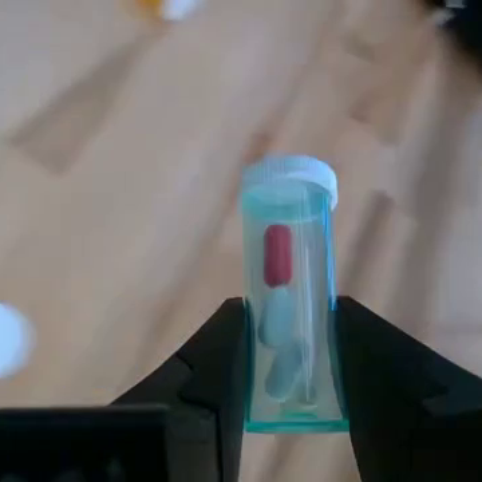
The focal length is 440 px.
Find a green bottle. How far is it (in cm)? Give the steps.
Location: (285, 315)
Endpoints: (290, 155), (296, 432)
Span in the image = sqrt((296 - 290)^2 + (432 - 155)^2) = 277 px
True span ≈ 6.3 cm
Distance from the camera = focal length * true span / span in the image = 440 * 6.3 / 277 = 10.0 cm
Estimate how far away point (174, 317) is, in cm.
24.3
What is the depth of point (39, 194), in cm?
22.2
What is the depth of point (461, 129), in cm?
40.1
